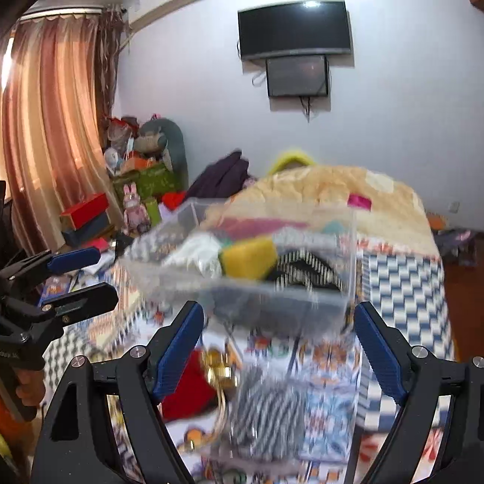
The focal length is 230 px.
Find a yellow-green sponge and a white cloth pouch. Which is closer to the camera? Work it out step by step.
Yellow-green sponge: at (250, 257), depth ≈ 21.6 cm
White cloth pouch: at (198, 253), depth ≈ 25.4 cm
Comparison: 21.6 < 25.4
Answer: yellow-green sponge
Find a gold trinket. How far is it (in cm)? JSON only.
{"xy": [219, 367], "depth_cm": 17.0}
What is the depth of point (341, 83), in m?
1.191
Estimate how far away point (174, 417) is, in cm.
15.2
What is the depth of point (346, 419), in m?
0.148
